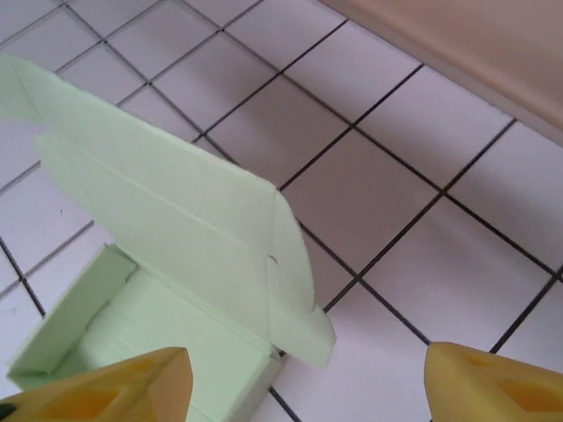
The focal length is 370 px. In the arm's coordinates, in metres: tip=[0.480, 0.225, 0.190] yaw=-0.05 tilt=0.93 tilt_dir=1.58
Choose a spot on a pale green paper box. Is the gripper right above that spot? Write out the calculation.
Pale green paper box: pixel (206, 271)
Spot straight below the gripper: (326, 393)
Error right in the picture ≈ -0.062 m
Error up in the picture ≈ 0.061 m
Picture right, in the arm's axes = (cos(yaw), sin(yaw)) = (cos(-0.05), sin(-0.05)) = (0.999, -0.050)
Picture up, in the arm's axes = (-sin(yaw), cos(yaw)) = (0.050, 0.999)
Move = error right * picture right + error up * picture up = -0.062 * (0.999, -0.050) + 0.061 * (0.050, 0.999) = (-0.059, 0.064) m
New position = tip + move = (0.480, 0.225) + (-0.059, 0.064) = (0.421, 0.289) m
Length of the move = sqrt((-0.059)^2 + 0.064^2) = 0.087 m
Lined up (within 0.02 m)? 0.087 >= 0.02, so no
